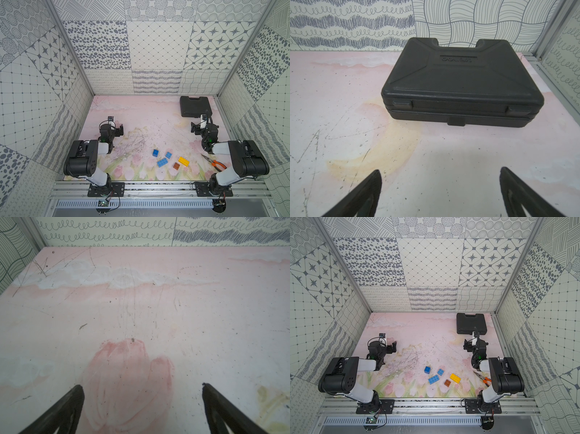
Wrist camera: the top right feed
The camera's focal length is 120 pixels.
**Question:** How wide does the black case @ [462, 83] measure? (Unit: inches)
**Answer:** 5.7 in.

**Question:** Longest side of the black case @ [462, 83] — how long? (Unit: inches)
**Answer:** 8.7 in.

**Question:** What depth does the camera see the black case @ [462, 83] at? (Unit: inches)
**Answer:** 7.1 in.

